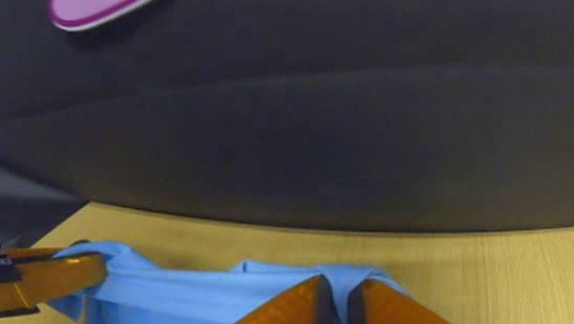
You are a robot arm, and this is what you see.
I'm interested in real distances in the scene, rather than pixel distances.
Q1. Give an estimate of the distance between the spot at pixel column 332, row 73 and the spot at pixel column 432, row 83.
A1. 6.2 centimetres

Q2. For the spot at pixel column 152, row 10 and the spot at pixel column 498, row 210, which is farther from the camera?
A2. The spot at pixel column 498, row 210

Q3. Not the pixel distance, the real one: how far is the spot at pixel column 111, row 114 from the spot at pixel column 355, row 86?
A3. 23.8 centimetres

Q4. Check which of the spot at pixel column 431, row 282 and the spot at pixel column 432, row 83 is farther from the camera.
A4. The spot at pixel column 431, row 282

Q5. Need to know the nearer one: the spot at pixel column 332, row 73 or the spot at pixel column 111, row 114.
A5. The spot at pixel column 332, row 73

Q6. How far away from the viewer does the spot at pixel column 355, row 86 sit?
A6. 18.9 centimetres

